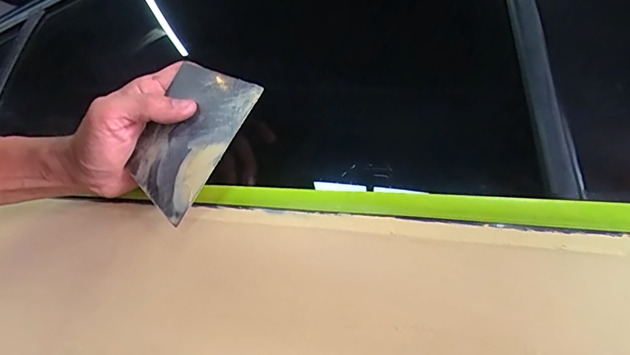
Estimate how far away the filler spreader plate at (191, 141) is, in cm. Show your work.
Endpoints: (255, 83), (168, 221)
Actual size ≈ 13.0 cm
Size in pixels = √((255 − 168)² + (221 − 83)²) = 163 px
Focal length ≈ 420 px
Distance = focal length × actual size / size in pixels = 420 × 13.0 / 163 = 33.5 cm
